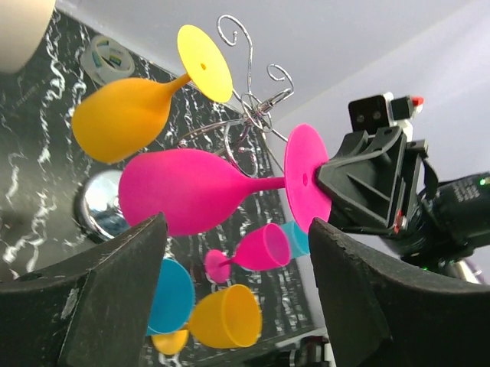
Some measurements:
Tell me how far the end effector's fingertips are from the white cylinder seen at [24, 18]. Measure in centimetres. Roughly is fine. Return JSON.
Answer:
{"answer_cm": 37}
